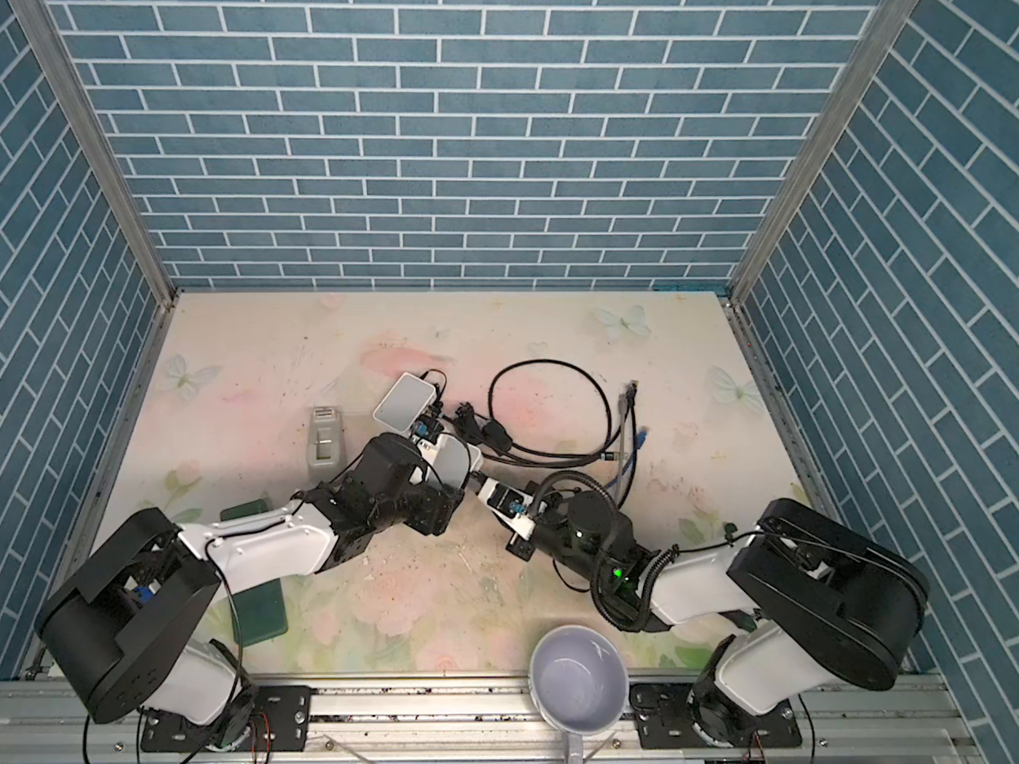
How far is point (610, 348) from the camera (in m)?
1.16
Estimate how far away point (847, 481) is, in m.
0.97
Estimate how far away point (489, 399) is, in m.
1.07
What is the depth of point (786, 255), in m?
1.13
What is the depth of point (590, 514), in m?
0.69
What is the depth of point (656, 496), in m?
0.95
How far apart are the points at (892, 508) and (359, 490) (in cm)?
77.4
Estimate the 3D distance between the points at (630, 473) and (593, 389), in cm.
17.6
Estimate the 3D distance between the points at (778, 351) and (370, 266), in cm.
81.5
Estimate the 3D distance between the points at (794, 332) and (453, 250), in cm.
65.3
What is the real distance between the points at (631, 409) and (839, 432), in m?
0.33
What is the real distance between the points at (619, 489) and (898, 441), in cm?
38.9
